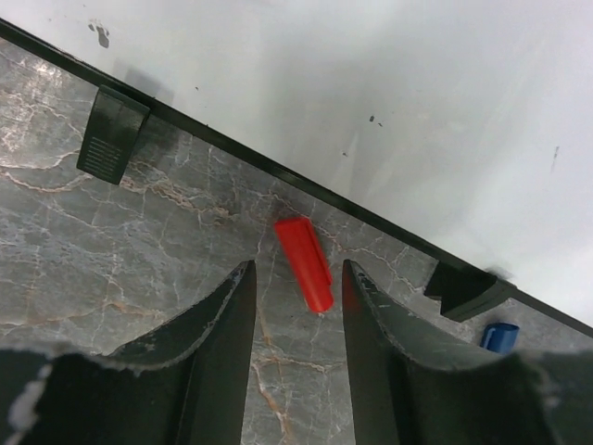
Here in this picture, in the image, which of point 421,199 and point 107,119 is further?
point 421,199

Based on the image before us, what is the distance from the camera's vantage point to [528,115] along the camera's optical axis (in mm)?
105

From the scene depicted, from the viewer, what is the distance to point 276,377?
175mm

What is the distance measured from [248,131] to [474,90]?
6.4cm

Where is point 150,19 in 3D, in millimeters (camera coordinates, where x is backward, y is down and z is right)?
(-99, -50, -36)

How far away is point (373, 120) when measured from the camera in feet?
0.371

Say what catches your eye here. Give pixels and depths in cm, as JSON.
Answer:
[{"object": "red cap", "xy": [305, 263], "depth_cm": 15.9}]

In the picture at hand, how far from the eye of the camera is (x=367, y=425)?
0.100 meters

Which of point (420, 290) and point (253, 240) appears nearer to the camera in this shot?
point (253, 240)

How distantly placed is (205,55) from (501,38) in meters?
0.072

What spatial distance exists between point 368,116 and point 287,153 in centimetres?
2.8

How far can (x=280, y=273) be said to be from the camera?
166 mm

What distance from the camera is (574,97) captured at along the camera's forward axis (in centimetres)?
9.9

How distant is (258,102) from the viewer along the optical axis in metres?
0.113

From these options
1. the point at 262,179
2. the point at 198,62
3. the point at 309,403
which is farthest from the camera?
the point at 309,403

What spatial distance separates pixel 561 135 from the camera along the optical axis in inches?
4.26

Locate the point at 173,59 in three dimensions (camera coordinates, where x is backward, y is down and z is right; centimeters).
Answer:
(-10.6, -4.3, -3.2)

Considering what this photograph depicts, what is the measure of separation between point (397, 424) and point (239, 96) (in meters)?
0.089
